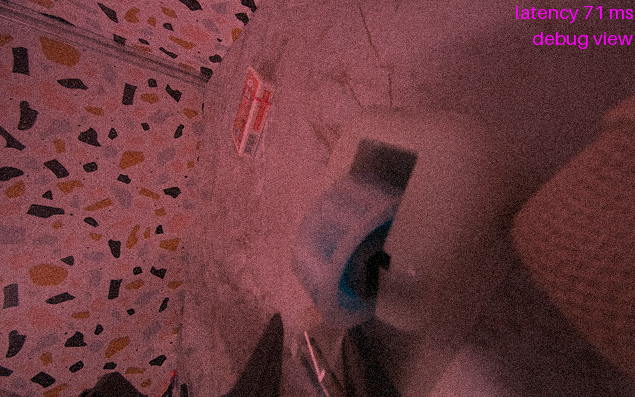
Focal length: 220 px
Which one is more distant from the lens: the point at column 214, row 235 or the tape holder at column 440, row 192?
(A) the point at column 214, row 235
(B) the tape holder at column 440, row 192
(A) the point at column 214, row 235
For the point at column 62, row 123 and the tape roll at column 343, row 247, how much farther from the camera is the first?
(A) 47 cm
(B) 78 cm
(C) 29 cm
(A) 47 cm
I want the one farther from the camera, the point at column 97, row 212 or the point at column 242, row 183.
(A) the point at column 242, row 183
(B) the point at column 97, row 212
(B) the point at column 97, row 212
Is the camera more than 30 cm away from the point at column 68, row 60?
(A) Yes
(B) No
(A) Yes
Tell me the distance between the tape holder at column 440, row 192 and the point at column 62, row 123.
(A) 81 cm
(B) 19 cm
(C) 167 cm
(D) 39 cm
(A) 81 cm
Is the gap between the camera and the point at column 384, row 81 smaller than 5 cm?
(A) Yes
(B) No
(B) No
